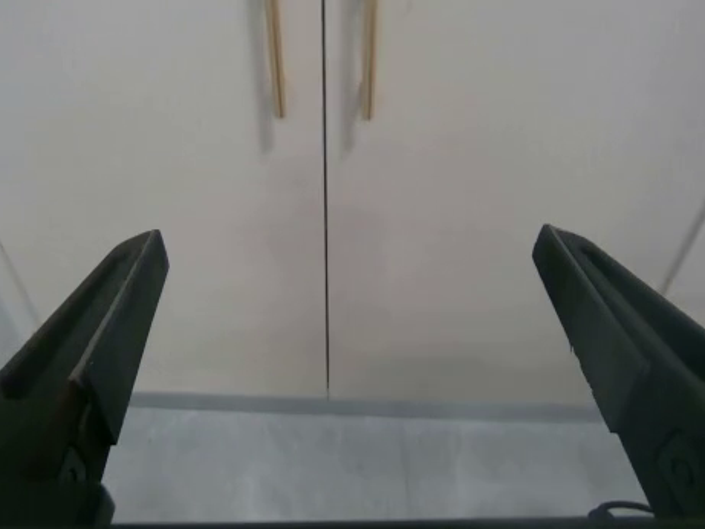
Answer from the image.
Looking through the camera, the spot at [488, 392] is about 78.8 centimetres away.
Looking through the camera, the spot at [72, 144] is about 50.4 centimetres away.
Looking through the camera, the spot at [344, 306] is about 66.6 centimetres away.
